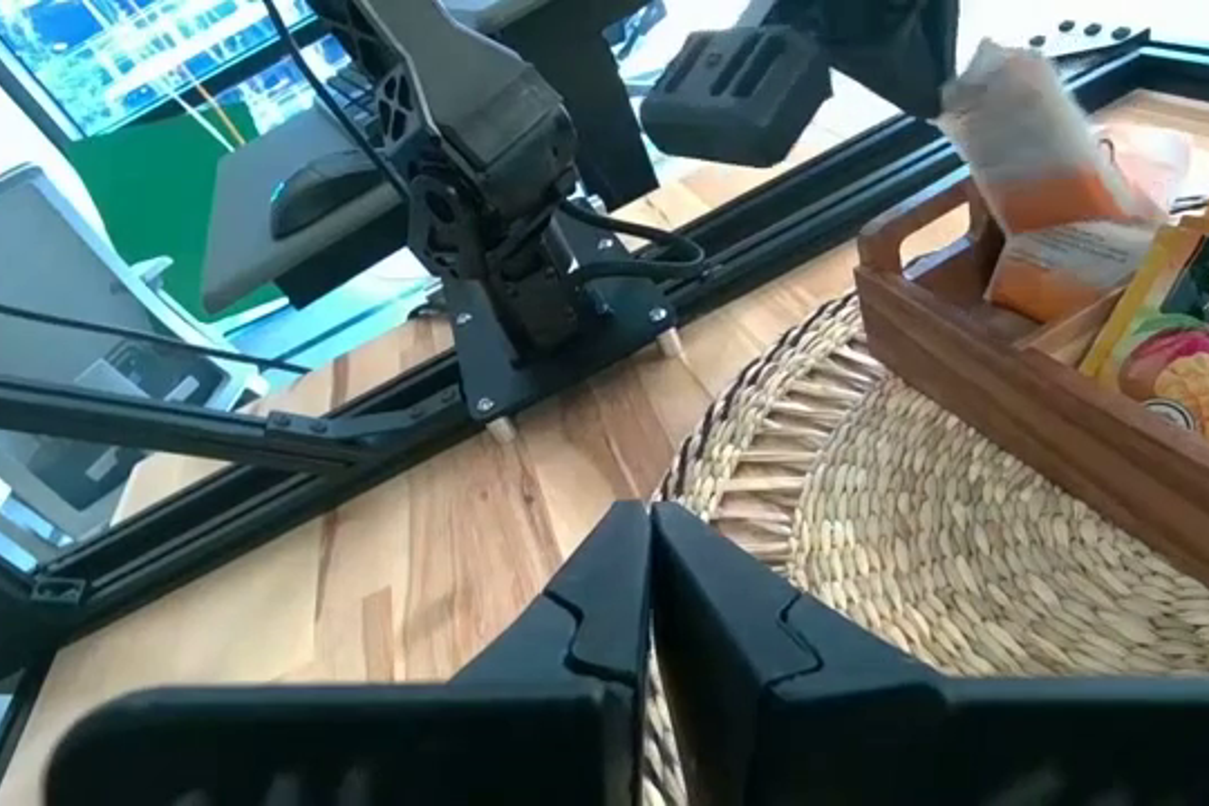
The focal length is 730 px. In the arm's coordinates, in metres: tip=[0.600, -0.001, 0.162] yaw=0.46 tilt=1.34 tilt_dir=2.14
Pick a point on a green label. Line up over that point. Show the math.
Green label: at (1203, 285)
Going straight down, the gripper lands: below the image
Gap right in the image ≈ 0.151 m
Gap up in the image ≈ 0.122 m
Image right, in the arm's axes = (cos(yaw), sin(yaw)) = (cos(0.46), sin(0.46)) = (0.896, 0.444)
Image up, in the arm's axes = (-sin(yaw), cos(yaw)) = (-0.444, 0.896)
Move = gap right × image right + gap up × image up = 0.151 × (0.896, 0.444) + 0.122 × (-0.444, 0.896) = (0.081, 0.176) m
Goal = tip + move = (0.600, -0.001) + (0.081, 0.176) = (0.681, 0.175) m
Length of the move = √(0.081² + 0.176²) = 0.194 m
Lined up before moving (within 0.02 m)? 0.194 ≥ 0.02, so no
